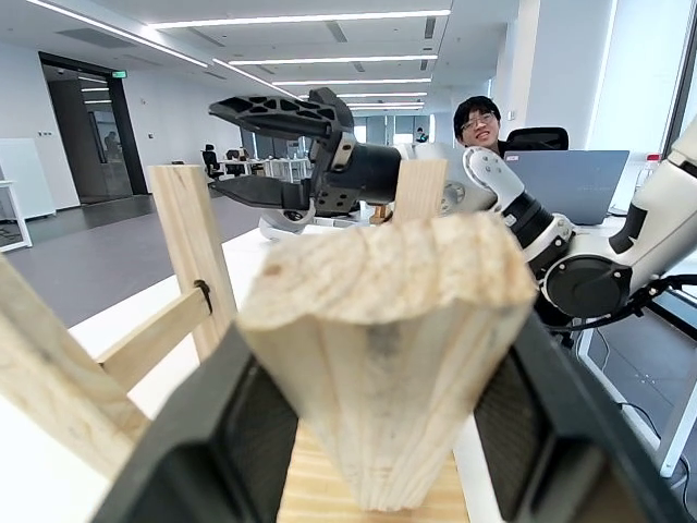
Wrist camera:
Less than 600 mm from the camera: is that where the point at (278, 124) is? (Y/N)

Y

Less than 510 mm from the camera: is that where the point at (589, 250) is? (Y/N)

Y

Less than 300 mm from the camera: is that where the point at (65, 441) is? (Y/N)

Y

Less than 100 mm from the camera: is that where the point at (669, 182) is? (Y/N)

N

Less than 600 mm from the camera: is that where the point at (296, 189) is? (Y/N)

Y

Less than 50 mm from the camera: is that where the point at (469, 387) is? (Y/N)

N

